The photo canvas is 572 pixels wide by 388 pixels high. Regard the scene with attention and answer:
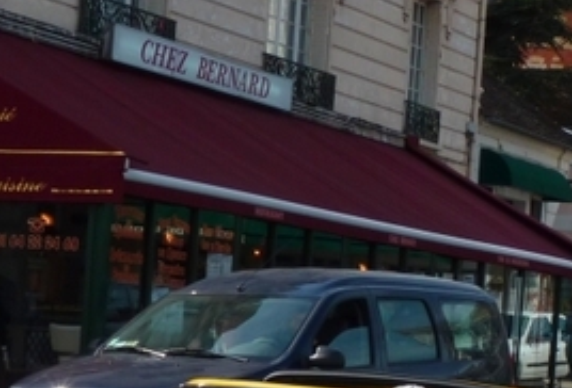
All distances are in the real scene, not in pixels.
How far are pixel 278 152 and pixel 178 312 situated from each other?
8199 millimetres

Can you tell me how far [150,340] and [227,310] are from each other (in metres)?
0.58

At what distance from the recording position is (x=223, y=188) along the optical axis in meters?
18.2

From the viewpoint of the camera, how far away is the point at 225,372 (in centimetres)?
1262

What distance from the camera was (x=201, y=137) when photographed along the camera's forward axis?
2007 centimetres

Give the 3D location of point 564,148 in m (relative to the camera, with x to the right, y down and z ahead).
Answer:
(5.45, -0.90, 37.86)

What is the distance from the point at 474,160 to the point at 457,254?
780 centimetres

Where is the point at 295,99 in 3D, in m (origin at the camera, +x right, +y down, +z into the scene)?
(0.13, -1.25, 25.39)

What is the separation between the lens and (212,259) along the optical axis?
66.5 feet

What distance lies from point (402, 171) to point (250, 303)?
503 inches

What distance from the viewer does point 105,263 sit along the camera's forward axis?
17610 mm

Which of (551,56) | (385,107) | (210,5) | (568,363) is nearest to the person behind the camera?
(210,5)

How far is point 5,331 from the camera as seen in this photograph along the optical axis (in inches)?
683

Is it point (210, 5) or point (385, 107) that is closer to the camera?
point (210, 5)

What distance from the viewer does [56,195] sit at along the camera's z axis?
53.5ft

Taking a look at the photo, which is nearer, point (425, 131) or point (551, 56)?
point (425, 131)

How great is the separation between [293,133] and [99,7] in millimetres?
3590

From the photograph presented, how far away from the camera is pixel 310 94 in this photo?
84.8 feet

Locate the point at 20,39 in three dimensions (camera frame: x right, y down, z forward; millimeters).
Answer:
(-2723, -1585, 19764)

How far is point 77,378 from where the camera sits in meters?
12.7

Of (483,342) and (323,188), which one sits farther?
(323,188)

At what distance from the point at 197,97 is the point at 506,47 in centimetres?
1973

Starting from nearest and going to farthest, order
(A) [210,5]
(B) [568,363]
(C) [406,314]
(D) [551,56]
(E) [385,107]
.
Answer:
(C) [406,314] → (A) [210,5] → (E) [385,107] → (B) [568,363] → (D) [551,56]
